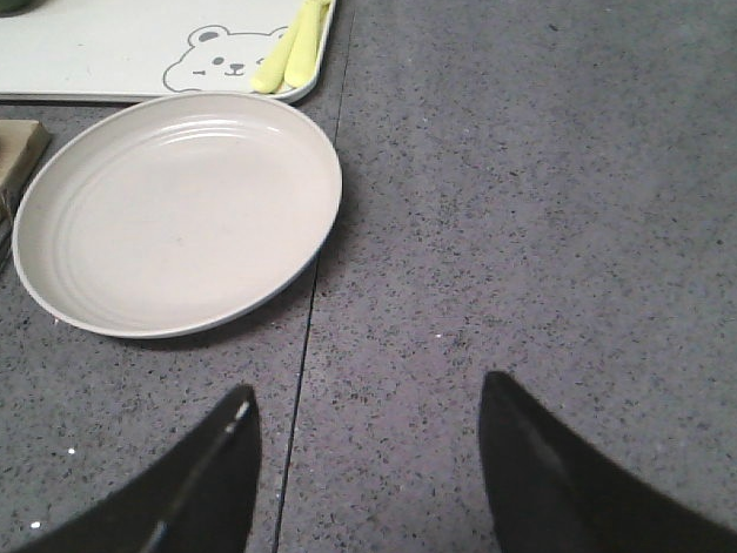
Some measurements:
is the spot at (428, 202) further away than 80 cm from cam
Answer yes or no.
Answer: no
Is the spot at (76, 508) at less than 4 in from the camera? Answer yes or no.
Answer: no
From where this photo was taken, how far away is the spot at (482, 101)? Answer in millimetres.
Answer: about 418 mm
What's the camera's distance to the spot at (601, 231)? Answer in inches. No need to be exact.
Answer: about 13 in
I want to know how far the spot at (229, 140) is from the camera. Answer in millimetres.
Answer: about 414 mm
